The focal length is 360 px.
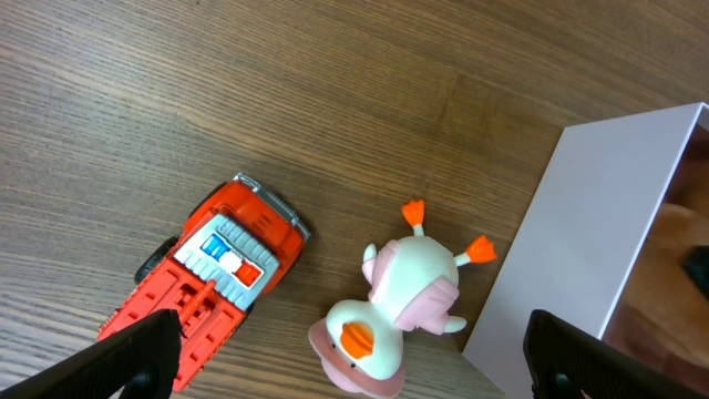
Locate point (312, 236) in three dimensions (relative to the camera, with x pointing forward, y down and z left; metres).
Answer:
(0.237, 0.024, 0.028)

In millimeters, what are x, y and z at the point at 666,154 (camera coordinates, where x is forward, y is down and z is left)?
(188, -24, -164)

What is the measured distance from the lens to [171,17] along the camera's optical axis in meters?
0.212

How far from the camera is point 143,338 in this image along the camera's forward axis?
79 millimetres

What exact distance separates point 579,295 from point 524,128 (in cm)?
12.9

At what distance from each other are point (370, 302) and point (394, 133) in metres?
0.112

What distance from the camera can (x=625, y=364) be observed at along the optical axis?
65 millimetres

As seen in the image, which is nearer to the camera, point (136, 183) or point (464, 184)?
point (136, 183)

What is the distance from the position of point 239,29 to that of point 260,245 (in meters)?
0.140

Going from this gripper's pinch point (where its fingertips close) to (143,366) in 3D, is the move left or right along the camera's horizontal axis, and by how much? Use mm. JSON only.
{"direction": "left", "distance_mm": 46}

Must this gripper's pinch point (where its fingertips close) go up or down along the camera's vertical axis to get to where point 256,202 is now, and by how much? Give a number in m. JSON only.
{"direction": "up", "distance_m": 0.033}

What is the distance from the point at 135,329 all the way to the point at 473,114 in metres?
0.243

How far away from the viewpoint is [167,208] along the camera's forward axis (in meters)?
0.217

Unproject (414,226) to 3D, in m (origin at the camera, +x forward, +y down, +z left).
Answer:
(0.237, 0.017, -0.039)

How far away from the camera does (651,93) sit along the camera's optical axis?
295mm

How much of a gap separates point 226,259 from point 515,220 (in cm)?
21.1

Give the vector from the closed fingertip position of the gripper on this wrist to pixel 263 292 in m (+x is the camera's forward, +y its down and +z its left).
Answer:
(0.090, 0.014, 0.047)

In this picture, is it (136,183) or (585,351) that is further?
(136,183)

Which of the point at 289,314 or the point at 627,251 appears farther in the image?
the point at 289,314

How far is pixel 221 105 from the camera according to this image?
0.725 ft

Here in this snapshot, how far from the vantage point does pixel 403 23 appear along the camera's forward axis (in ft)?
0.802

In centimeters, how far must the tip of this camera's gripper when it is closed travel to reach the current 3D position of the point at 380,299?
11.9

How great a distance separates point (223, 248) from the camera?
15.8 cm

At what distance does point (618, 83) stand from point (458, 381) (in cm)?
26.7

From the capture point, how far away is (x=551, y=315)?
8.6 centimetres

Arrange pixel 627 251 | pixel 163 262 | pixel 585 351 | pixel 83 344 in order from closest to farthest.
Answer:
pixel 585 351, pixel 163 262, pixel 627 251, pixel 83 344

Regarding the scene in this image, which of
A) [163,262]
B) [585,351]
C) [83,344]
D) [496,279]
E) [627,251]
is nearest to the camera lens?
[585,351]
